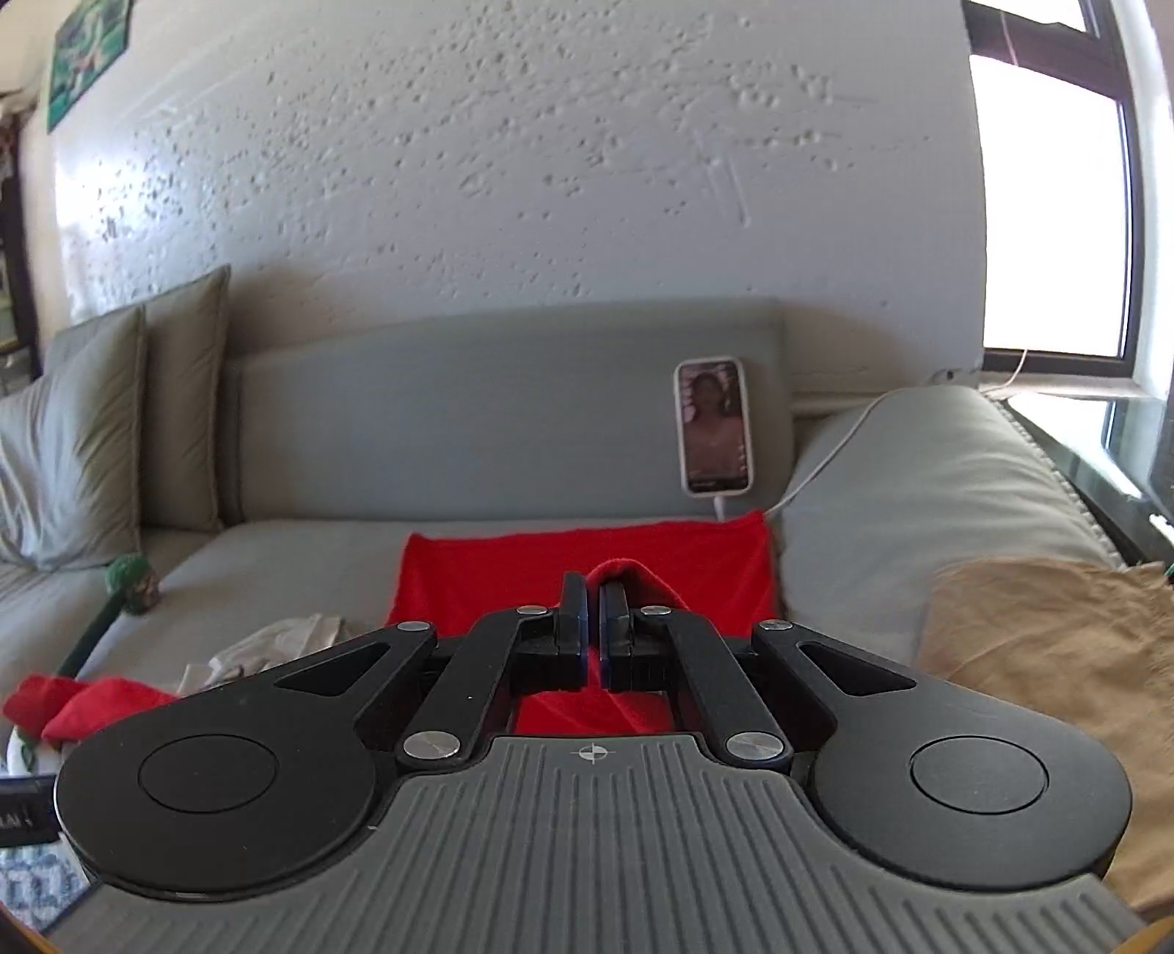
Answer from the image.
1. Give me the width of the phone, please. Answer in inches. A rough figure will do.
around 3 inches
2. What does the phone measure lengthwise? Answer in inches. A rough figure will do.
around 6 inches
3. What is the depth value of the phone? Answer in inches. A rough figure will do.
around 25 inches
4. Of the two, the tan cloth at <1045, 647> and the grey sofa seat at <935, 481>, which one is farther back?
the grey sofa seat
